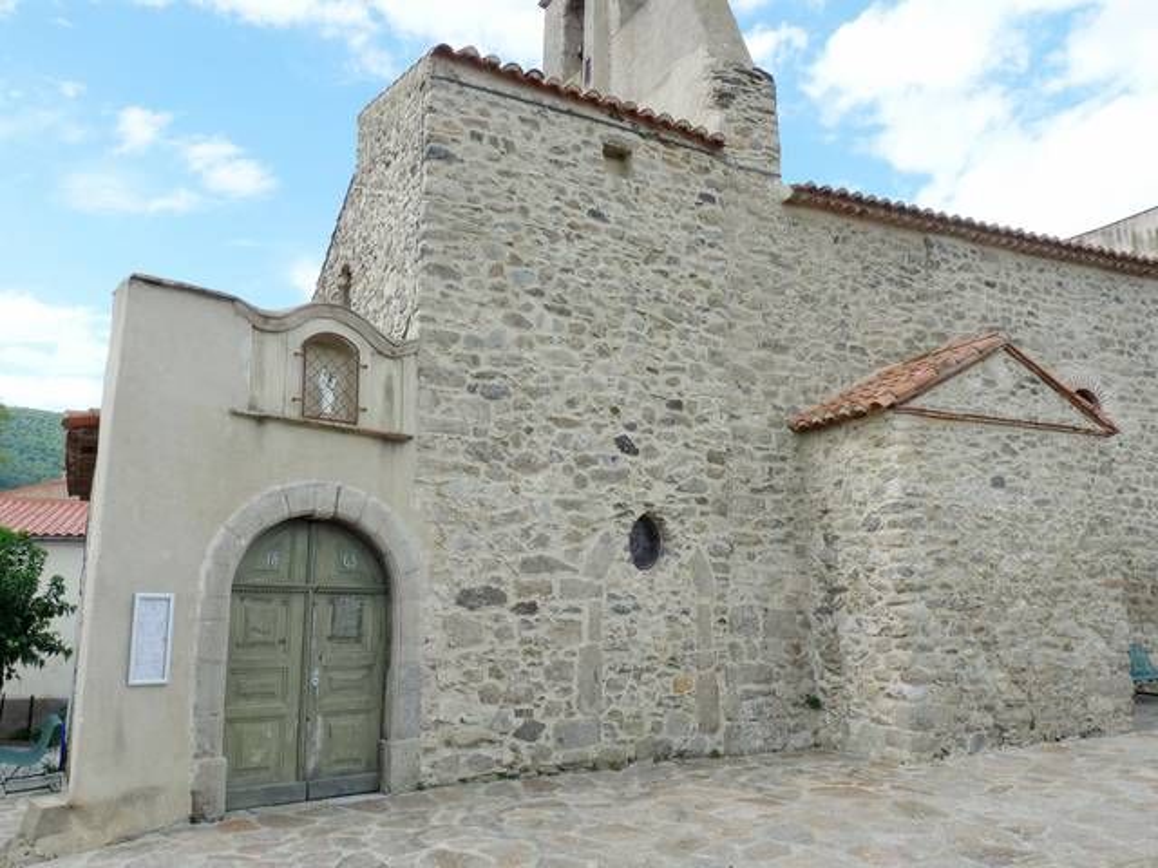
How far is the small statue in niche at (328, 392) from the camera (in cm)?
663.3
